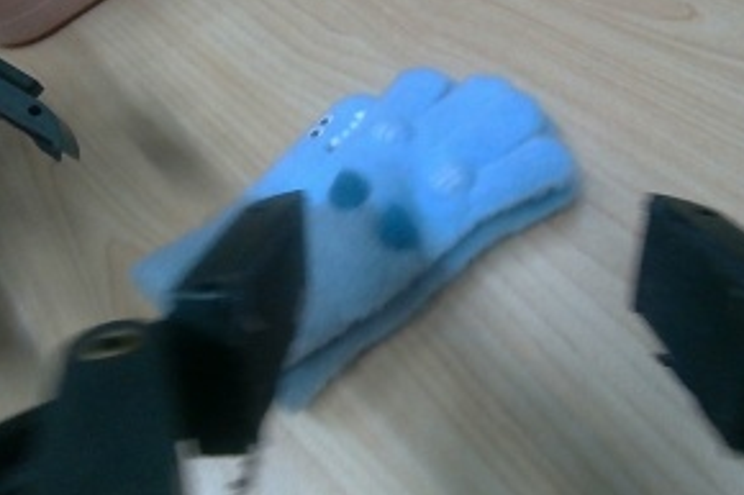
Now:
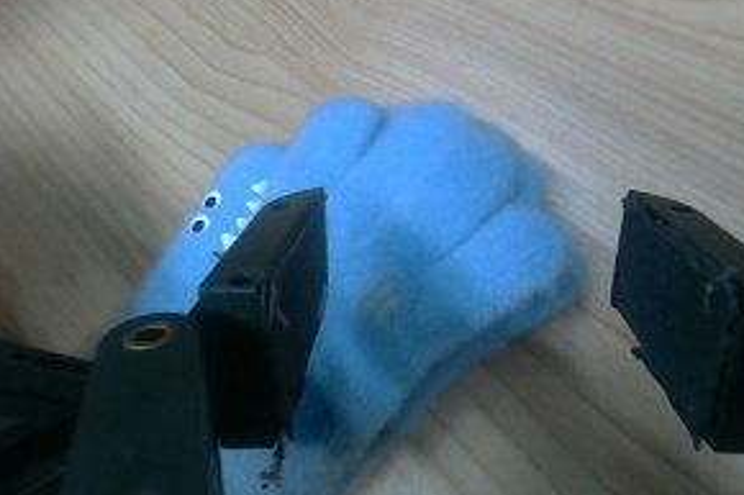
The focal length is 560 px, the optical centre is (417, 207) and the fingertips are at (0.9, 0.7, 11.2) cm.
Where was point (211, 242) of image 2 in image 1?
[327, 147]
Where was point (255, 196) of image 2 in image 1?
[356, 119]
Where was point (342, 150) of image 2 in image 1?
[421, 98]
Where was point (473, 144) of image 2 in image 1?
[514, 101]
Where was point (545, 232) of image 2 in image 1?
[559, 152]
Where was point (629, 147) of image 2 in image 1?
[620, 107]
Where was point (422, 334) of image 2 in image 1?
[470, 205]
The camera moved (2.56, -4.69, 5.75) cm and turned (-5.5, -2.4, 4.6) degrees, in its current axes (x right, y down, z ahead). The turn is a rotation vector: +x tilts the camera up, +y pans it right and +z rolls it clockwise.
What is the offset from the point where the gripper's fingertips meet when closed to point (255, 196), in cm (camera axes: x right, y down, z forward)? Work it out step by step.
Same point in image 1: (356, 119)
Lens distortion: small
With the camera's turn undone = (356, 119) rotated by (5.5, 2.4, -4.6) degrees = (370, 68)
Shift in y = 68 - 196 = -128 px
Pixels from centre = 68 - 207 = -139 px
Depth = (focal length * move down - pixels from centre * move ahead) / shift = (560 * (-4.69) - (-139) * 5.75) / (-128) = (-2626.4 - (-799.25)) / (-128) = -1827.15 / (-128) = 14.3 cm
Right of the camera = (x - centre x) * depth / focal length = (255 - 417) * 14.3 / 560 = -4.1 cm
Down from the camera = (y - centre y) * depth / focal length = (196 - 207) * 14.3 / 560 = -0.3 cm
Offset = (right, down, depth) - fingertips = (-4.1, -0.3, 14.3) - (0.9, 0.7, 11.2) = (-5.0, -1.0, 3.1) cm
Between the fingers? no
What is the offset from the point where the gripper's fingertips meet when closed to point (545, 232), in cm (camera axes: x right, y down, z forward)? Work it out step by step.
Same point in image 1: (559, 152)
Lens distortion: small
With the camera's turn undone = (559, 152) rotated by (5.5, 2.4, -4.6) degrees = (579, 84)
Shift in y = 84 - 232 = -148 px
Pixels from centre = 84 - 207 = -123 px
Depth = (focal length * move down - pixels from centre * move ahead) / shift = (560 * (-4.69) - (-123) * 5.75) / (-148) = (-2626.4 - (-707.25)) / (-148) = -1919.15 / (-148) = 13.0 cm
Right of the camera = (x - centre x) * depth / focal length = (545 - 417) * 13.0 / 560 = 3.0 cm
Down from the camera = (y - centre y) * depth / focal length = (232 - 207) * 13.0 / 560 = 0.6 cm
Offset = (right, down, depth) - fingertips = (3.0, 0.6, 13.0) - (0.9, 0.7, 11.2) = (2.1, -0.1, 1.8) cm
Between the fingers? no
